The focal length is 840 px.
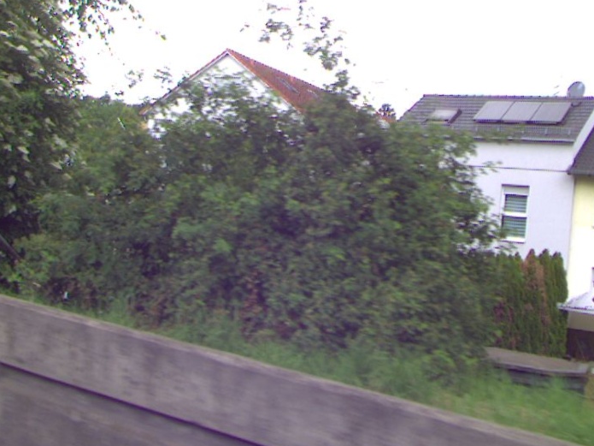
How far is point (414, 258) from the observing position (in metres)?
6.37

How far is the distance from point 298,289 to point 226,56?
44.0 m

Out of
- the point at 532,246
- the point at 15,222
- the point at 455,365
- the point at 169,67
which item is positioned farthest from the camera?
the point at 532,246

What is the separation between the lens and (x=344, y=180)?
6.47 meters

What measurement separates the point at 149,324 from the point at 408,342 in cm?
258

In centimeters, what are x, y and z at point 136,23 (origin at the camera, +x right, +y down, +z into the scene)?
(-291, -348, 1515)

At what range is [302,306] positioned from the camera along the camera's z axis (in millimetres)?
5981

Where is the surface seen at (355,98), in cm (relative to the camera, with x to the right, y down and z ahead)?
(46, -93, 656)

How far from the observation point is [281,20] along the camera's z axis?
23.5 feet

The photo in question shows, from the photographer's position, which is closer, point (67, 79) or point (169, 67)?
point (169, 67)

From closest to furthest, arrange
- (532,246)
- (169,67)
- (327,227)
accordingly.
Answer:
(327,227) < (169,67) < (532,246)

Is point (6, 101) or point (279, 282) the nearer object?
point (279, 282)

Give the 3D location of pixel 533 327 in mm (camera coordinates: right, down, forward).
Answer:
(7052, 2976, 25315)

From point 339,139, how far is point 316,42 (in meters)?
1.01

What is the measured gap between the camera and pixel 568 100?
35022mm

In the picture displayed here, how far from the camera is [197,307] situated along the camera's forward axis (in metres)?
6.08

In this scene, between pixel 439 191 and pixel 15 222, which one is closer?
pixel 439 191

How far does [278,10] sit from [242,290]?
7.40 feet

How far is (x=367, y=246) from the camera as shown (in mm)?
6410

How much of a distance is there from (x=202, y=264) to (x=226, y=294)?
1.42ft

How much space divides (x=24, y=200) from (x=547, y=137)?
25.1 metres

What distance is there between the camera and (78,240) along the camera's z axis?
7100 mm

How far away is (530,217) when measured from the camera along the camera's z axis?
32.2 m
